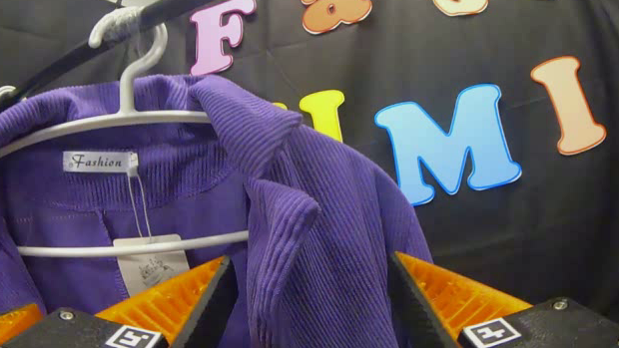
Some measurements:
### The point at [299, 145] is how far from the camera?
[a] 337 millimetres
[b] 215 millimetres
b

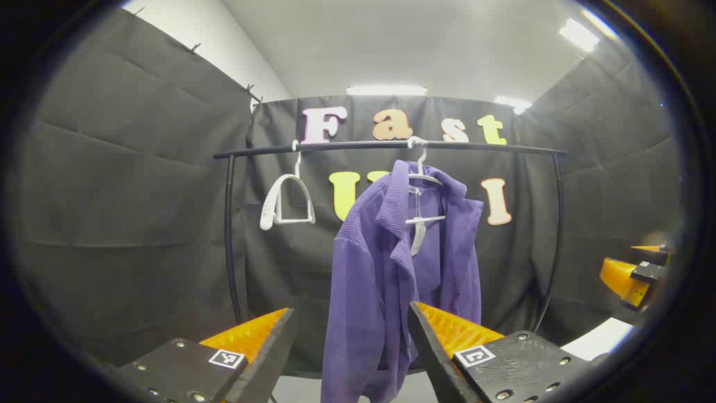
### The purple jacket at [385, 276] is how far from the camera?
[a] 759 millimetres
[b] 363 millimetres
b

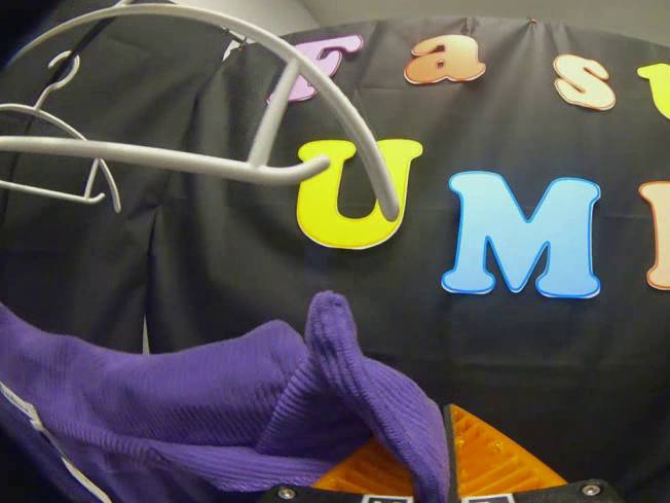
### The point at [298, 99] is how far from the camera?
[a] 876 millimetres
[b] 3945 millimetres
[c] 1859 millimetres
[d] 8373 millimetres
a

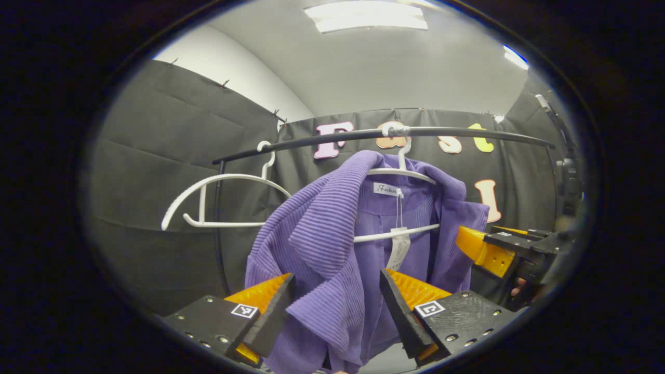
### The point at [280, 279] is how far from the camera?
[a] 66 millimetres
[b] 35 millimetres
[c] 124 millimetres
c

